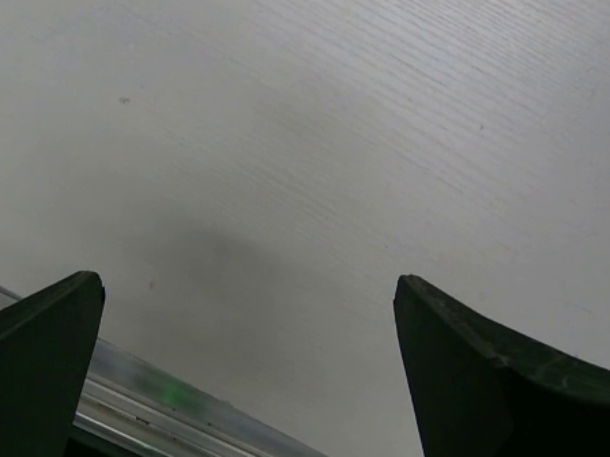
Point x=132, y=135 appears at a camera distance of 284 mm.
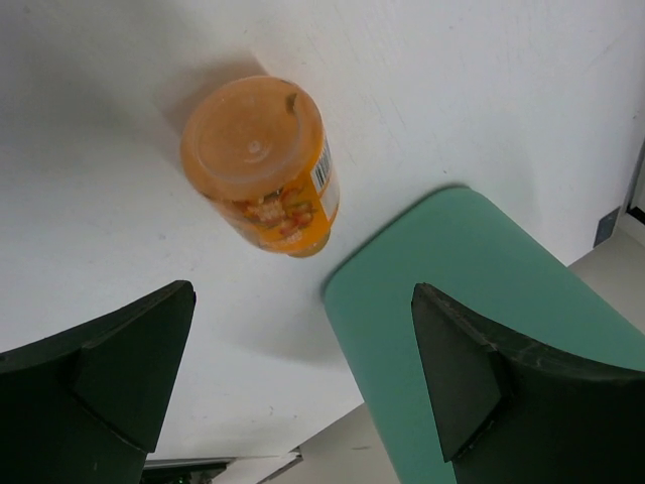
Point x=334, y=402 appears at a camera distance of 657 mm.
